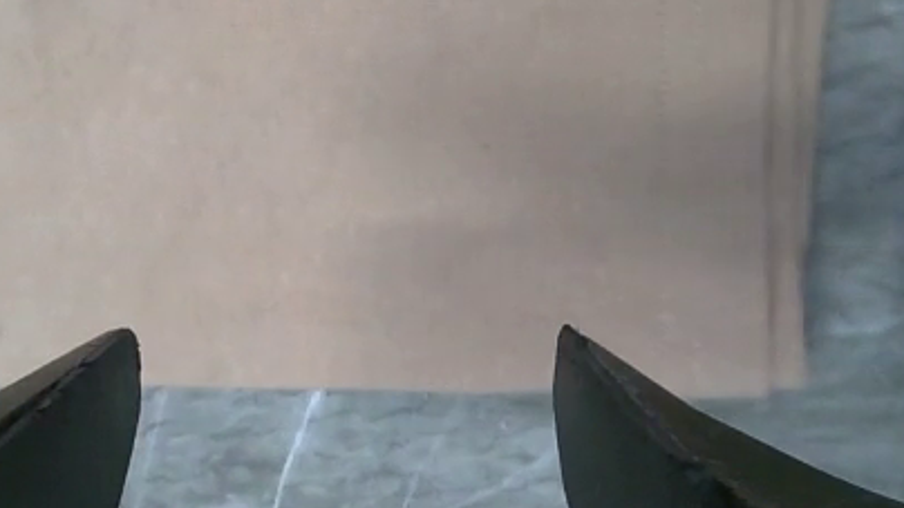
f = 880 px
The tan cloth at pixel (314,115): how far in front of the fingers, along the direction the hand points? about 7.6 centimetres
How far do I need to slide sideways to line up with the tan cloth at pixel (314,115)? 0.9 centimetres to the left
